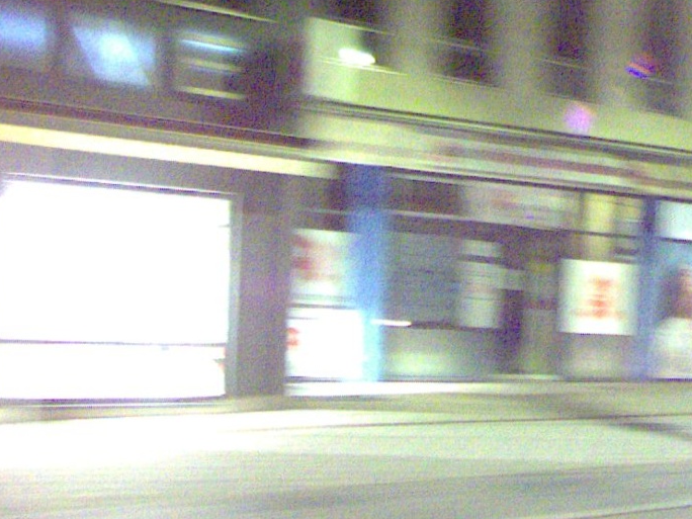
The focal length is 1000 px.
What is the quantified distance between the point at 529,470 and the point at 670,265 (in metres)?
9.09

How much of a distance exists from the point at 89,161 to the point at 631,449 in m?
6.27

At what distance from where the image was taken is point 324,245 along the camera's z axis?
13988 mm

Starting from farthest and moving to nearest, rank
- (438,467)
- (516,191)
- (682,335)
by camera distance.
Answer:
(682,335) > (516,191) > (438,467)

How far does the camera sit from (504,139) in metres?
14.5

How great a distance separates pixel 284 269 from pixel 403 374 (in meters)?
3.34

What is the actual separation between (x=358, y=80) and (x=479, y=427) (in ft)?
18.0

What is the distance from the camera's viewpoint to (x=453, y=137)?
557 inches

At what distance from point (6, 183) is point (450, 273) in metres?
6.57

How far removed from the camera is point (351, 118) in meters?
13.7

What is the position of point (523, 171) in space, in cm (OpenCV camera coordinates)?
(265, -125, 1468)

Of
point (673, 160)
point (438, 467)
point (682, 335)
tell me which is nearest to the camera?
point (438, 467)

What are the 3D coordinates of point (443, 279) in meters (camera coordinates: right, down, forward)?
(1.48, 0.29, 14.81)

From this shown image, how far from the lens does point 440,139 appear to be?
1405 centimetres

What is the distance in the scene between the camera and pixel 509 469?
7974 millimetres

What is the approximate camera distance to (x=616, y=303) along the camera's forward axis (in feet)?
51.3

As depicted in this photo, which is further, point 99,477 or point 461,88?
point 461,88

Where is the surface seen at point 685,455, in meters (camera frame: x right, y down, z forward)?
(3.10, 1.72, 8.77)

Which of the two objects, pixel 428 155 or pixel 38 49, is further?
pixel 428 155

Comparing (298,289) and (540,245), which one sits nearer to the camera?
(298,289)

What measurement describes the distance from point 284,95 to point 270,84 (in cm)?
20

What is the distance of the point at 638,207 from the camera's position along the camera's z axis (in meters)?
15.8

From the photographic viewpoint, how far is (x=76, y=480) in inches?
292
